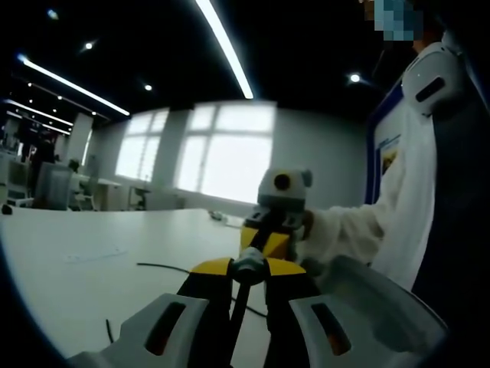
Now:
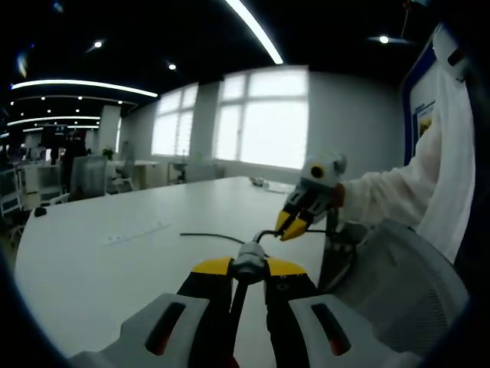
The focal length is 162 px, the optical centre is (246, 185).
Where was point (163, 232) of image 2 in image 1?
[120, 259]
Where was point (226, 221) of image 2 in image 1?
[182, 254]
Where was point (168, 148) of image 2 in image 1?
[131, 171]
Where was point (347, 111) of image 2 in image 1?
[310, 148]
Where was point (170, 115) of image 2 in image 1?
[138, 137]
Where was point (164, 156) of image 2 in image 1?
[127, 179]
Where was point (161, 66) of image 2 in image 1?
[139, 84]
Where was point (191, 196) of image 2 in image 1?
[151, 224]
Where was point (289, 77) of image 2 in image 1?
[256, 112]
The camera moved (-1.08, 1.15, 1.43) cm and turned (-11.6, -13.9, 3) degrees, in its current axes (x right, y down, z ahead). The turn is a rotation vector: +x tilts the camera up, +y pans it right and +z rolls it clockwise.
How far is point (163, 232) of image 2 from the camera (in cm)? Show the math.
In image 1: (120, 259)
Lens distortion: too large to triangulate
Depth ≈ 52.3 cm
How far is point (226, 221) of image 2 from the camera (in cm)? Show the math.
In image 1: (182, 254)
Lens distortion: too large to triangulate
Depth ≈ 70.0 cm
